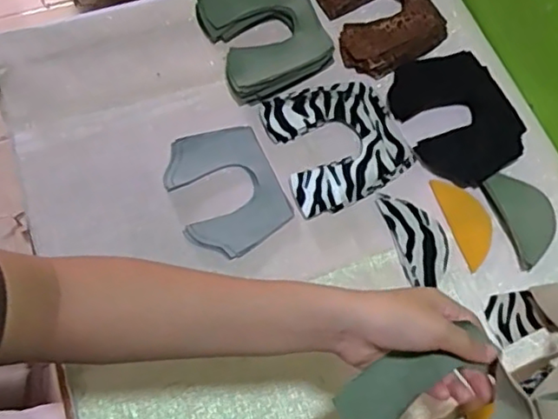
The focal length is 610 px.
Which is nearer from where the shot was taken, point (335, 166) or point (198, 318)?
point (198, 318)

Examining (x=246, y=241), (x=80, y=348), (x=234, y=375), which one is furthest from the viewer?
(x=246, y=241)

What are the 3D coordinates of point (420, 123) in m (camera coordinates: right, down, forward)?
(0.168, -0.103, 0.726)

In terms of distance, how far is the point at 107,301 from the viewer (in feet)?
1.251

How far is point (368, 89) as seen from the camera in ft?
2.419

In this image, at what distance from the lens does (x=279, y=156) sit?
0.702 meters

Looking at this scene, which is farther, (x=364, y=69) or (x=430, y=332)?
(x=364, y=69)

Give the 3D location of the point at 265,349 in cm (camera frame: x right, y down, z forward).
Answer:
(-0.9, 9.6, 41.9)

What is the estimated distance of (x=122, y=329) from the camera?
0.392 metres

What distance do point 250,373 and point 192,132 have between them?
28.7 centimetres

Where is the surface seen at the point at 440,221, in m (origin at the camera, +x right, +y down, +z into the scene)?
(0.179, 0.013, 0.675)

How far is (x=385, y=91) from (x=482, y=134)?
0.126m

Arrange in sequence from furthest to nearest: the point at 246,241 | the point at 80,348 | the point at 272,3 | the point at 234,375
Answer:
the point at 272,3
the point at 246,241
the point at 234,375
the point at 80,348

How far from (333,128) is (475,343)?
0.347 meters

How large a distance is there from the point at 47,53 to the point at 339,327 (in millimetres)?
535

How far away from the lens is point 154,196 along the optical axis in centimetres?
67.5

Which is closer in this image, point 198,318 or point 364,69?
point 198,318

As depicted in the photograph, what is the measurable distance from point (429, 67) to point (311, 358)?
1.276 ft

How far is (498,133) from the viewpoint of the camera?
0.699 metres

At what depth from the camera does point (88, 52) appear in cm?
75.4

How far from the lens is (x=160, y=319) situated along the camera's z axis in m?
0.395

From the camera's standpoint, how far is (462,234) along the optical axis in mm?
673

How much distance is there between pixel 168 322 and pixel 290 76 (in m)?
0.415
